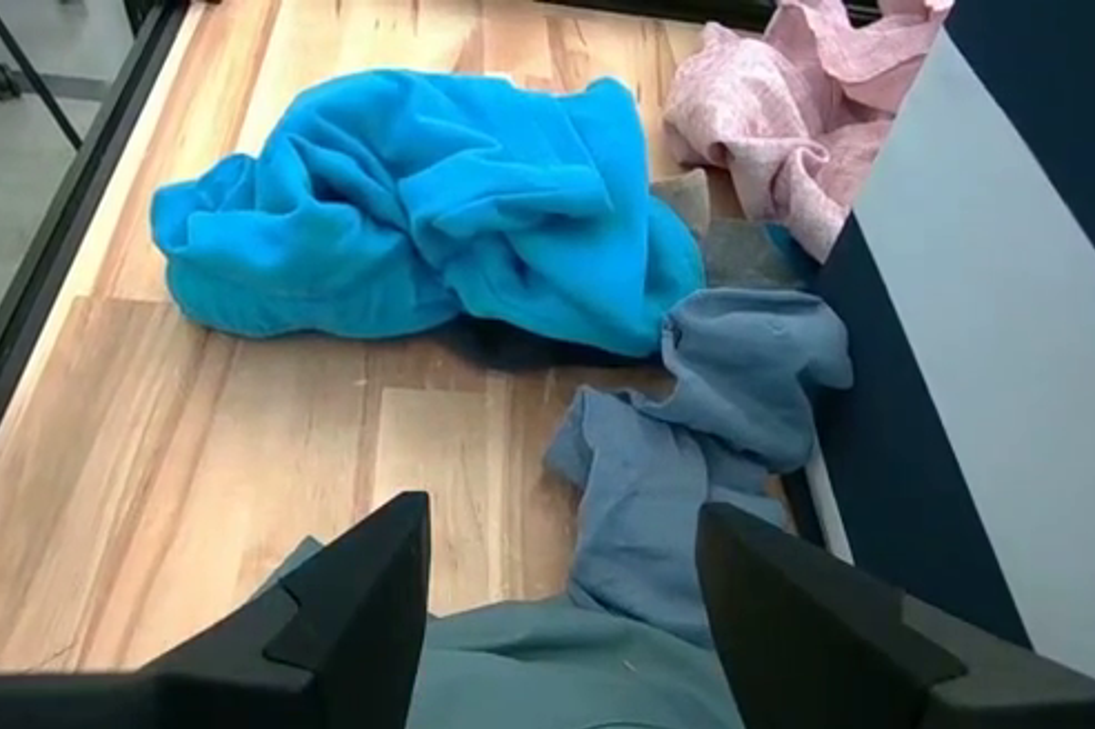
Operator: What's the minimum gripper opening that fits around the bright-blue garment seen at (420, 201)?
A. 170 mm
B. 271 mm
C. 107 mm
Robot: C. 107 mm
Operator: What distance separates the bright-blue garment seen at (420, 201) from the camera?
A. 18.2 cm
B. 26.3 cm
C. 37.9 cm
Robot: B. 26.3 cm
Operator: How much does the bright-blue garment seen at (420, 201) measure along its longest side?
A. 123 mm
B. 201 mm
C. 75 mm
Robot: B. 201 mm
